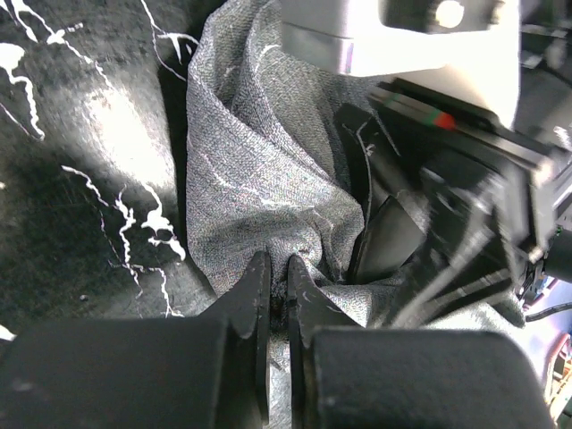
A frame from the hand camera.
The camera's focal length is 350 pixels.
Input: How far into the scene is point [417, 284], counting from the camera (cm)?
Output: 15.1cm
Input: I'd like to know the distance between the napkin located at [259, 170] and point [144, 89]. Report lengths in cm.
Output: 5.1cm
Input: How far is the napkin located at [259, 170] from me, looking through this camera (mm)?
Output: 136mm
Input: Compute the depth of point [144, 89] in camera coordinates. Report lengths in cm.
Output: 12.6cm
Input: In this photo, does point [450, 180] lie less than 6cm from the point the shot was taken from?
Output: no
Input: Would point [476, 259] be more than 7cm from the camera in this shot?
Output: yes
